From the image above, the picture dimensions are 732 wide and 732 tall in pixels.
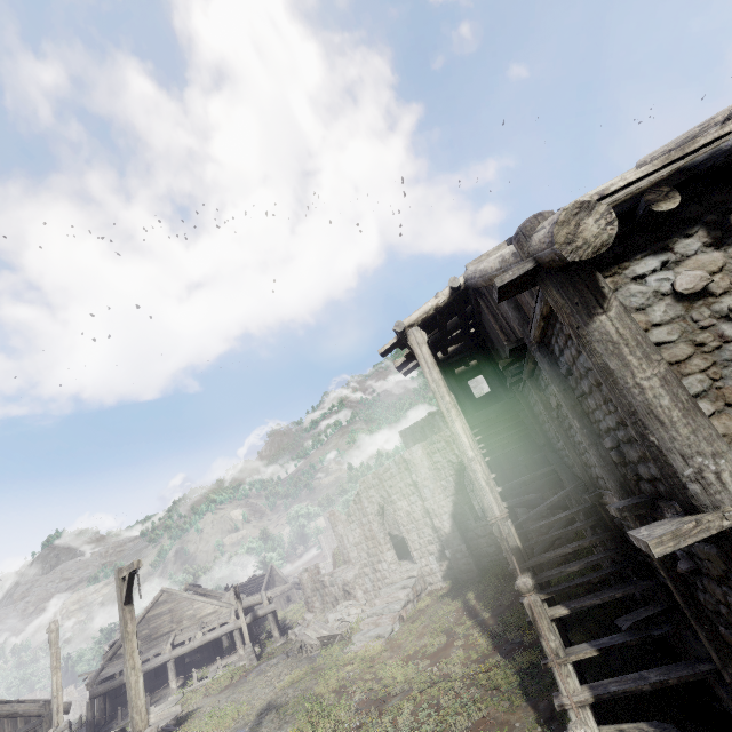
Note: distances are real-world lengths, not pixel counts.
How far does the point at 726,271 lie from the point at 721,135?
1389 mm

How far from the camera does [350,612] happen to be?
23.2 meters

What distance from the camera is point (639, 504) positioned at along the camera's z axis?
4395mm

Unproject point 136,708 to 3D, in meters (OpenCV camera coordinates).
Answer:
(-5.32, 7.94, 8.48)

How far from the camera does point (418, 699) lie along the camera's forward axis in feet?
34.5

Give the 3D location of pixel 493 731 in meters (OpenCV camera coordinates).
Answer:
(2.80, 8.01, 8.02)

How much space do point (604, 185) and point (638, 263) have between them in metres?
6.73

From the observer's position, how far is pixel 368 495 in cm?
2423

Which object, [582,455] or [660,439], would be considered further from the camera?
[582,455]

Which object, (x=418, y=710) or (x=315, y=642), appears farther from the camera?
(x=315, y=642)

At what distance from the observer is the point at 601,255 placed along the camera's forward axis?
4.09 metres

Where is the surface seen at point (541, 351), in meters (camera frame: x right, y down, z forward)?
(2.97, -0.24, 6.19)

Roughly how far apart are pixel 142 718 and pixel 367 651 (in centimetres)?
1059

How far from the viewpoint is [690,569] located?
4164 mm

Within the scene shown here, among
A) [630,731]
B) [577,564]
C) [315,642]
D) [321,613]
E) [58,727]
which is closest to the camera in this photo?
[630,731]

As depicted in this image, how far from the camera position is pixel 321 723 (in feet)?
38.5

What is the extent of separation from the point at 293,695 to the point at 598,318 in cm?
1904

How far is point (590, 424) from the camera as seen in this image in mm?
5586

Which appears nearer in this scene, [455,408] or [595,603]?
[595,603]

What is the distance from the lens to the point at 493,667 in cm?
1045

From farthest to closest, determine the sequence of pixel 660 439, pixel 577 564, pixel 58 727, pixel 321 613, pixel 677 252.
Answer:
pixel 321 613
pixel 58 727
pixel 577 564
pixel 677 252
pixel 660 439

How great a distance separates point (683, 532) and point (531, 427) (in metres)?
8.80

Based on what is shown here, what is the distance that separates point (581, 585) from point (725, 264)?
590 cm
